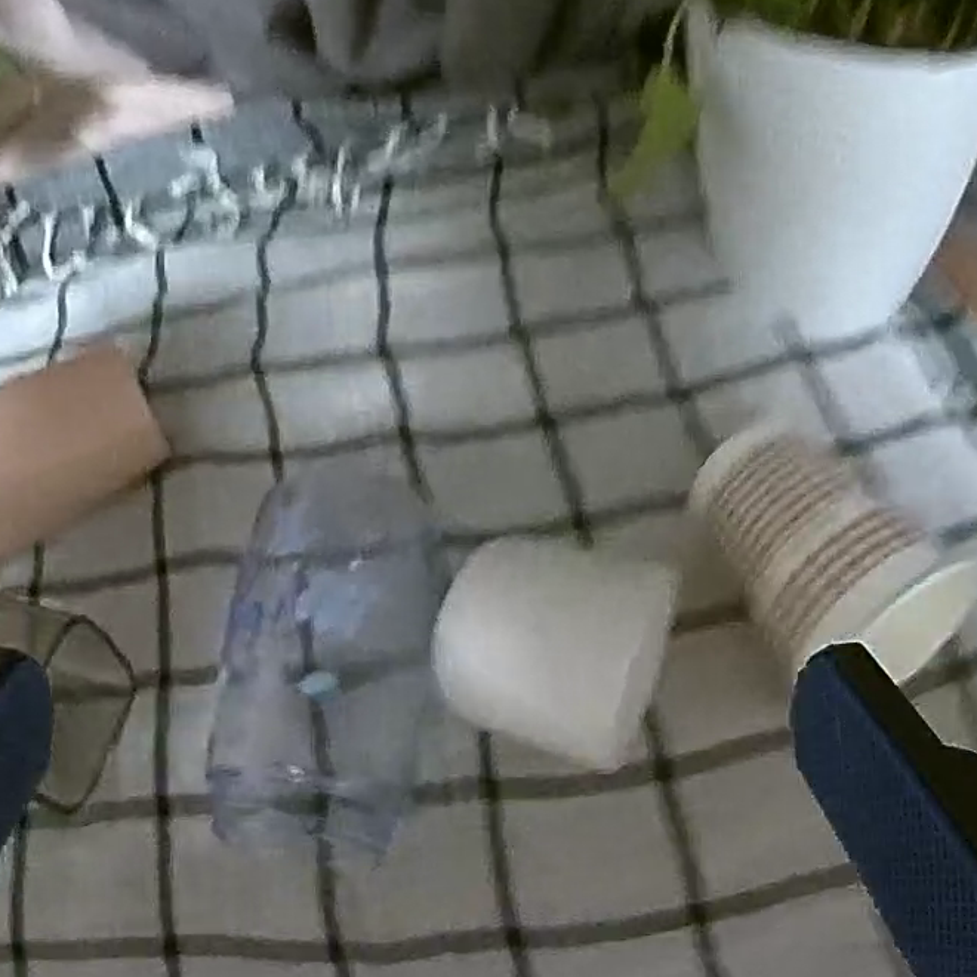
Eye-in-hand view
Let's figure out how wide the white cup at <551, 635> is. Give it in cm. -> 6.9 cm or so.
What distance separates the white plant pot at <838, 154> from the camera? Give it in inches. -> Approximately 12.2 in.
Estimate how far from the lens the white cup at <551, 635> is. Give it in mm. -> I'd say 256 mm.
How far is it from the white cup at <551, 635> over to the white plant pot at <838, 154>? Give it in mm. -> Straight line: 207 mm.
